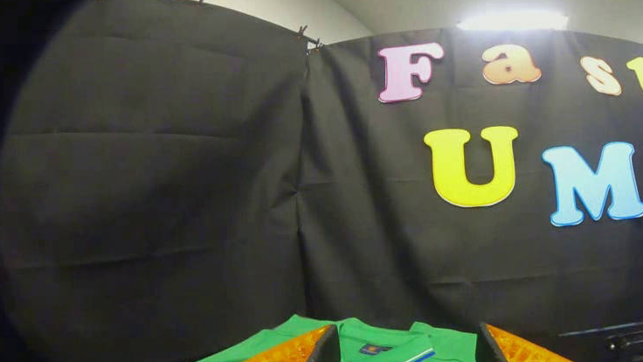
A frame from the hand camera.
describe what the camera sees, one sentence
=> A green garment sits at the bottom of the view between two orange gripper fingers, in front of a black cloth backdrop with colorful letters on it.
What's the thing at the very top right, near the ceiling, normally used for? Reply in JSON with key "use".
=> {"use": "lighting the room"}
Figure out whether point (522, 12) or the black cloth wall at (200, 195) is nearer the camera.
=> black cloth wall at (200, 195)
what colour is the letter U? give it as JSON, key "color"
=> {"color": "yellow"}
